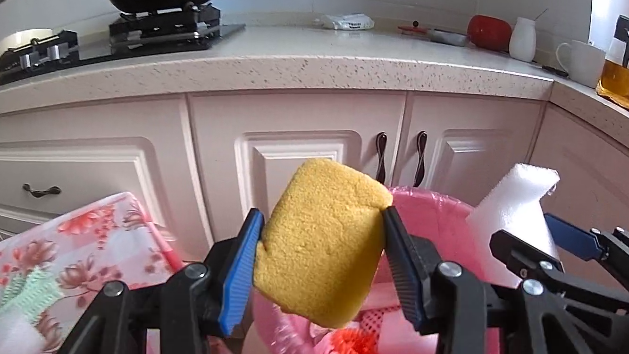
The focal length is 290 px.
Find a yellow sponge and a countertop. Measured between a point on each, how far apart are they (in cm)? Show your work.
Yellow sponge: pixel (322, 240), depth ≈ 10.9 cm
Countertop: pixel (324, 59), depth ≈ 31.4 cm
Difference across the image ≈ 13.1 cm
Depth difference = 31.4 − 10.9 = 20.5 cm
Distance = √(difference across the image² + depth difference²) = √(13.1² + 20.5²) = 24.3 cm
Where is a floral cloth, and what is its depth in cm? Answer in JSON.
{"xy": [88, 239], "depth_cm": 27.6}
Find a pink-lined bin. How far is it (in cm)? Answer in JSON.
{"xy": [443, 206], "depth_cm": 29.3}
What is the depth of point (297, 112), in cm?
36.6
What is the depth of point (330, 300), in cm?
10.2
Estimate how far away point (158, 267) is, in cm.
26.6
